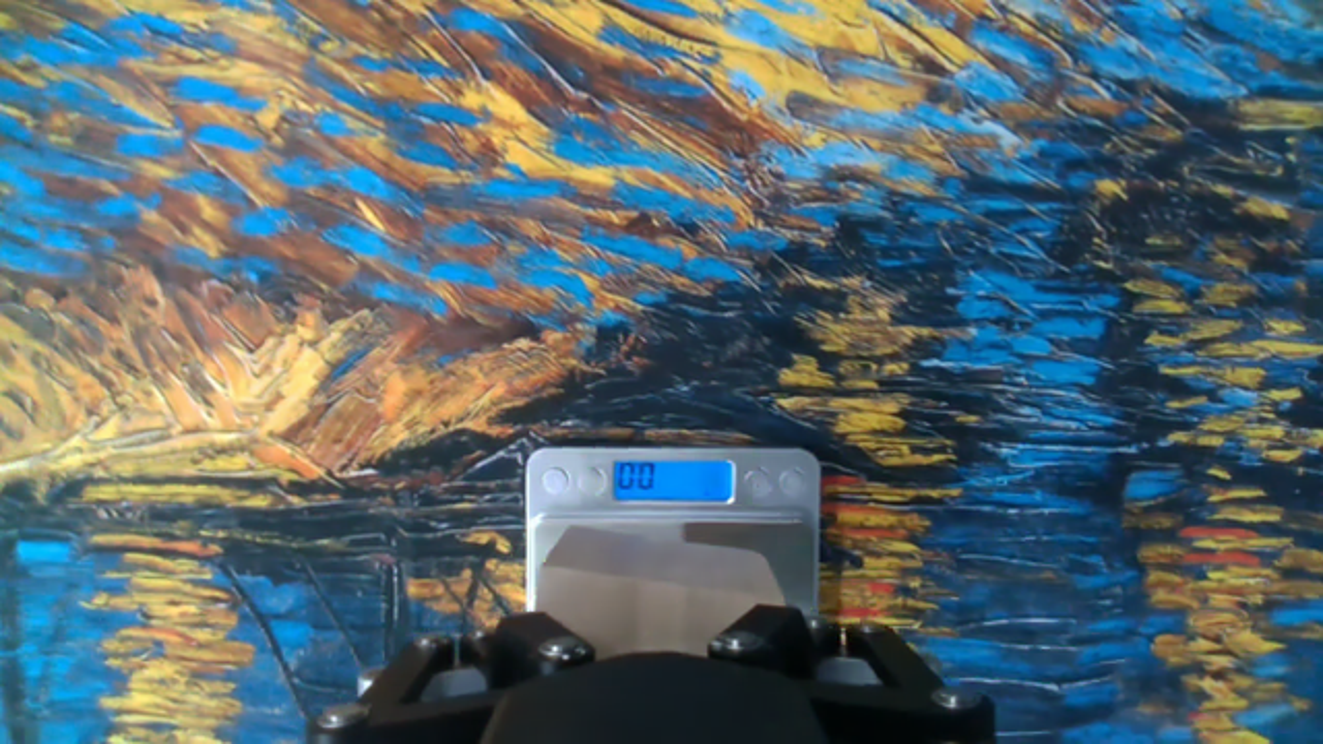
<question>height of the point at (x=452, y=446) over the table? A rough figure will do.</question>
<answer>0 inches</answer>
